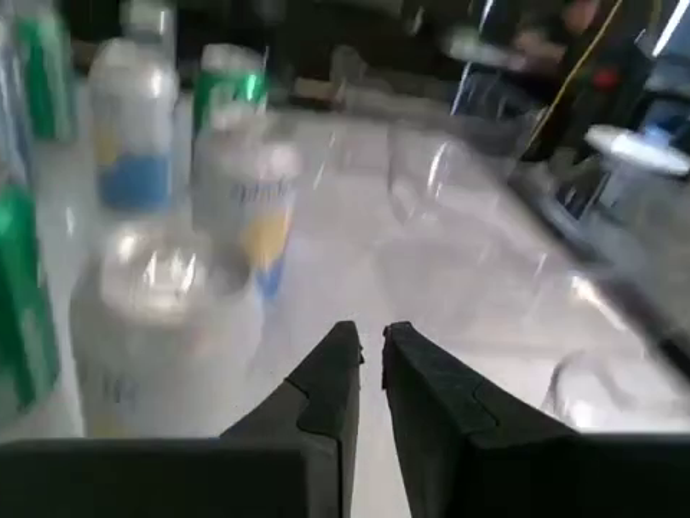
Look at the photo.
**Suppose the silver-and-blue can at pixel [132, 74] and the silver can at pixel [166, 302] were shifted, keeping their distances from the camera, so it looked straight through both. Which would be in front, the silver can at pixel [166, 302] or the silver-and-blue can at pixel [132, 74]?**
The silver can

**If the camera focused exactly on the silver-and-blue can at pixel [132, 74], would the silver can at pixel [166, 302] be blurred because it lies in front of the focus or behind the focus?**
In front of the focus

**If the photo were read like a map with north at the top, which of the silver can at pixel [166, 302] or the silver-and-blue can at pixel [132, 74] would be further north?**
The silver-and-blue can

